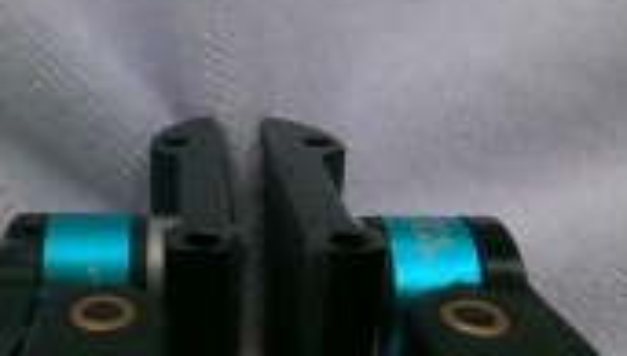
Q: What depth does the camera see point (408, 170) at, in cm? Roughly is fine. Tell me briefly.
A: Roughly 11 centimeters.
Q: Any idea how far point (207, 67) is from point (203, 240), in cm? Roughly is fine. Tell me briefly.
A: approx 3 centimeters
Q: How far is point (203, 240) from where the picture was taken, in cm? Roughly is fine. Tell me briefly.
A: Its depth is about 8 centimeters.
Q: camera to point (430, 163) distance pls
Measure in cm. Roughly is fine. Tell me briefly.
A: I'd say 11 centimeters.
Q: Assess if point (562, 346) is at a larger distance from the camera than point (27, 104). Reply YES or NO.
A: NO.
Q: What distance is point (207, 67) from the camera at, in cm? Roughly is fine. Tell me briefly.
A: Roughly 10 centimeters.
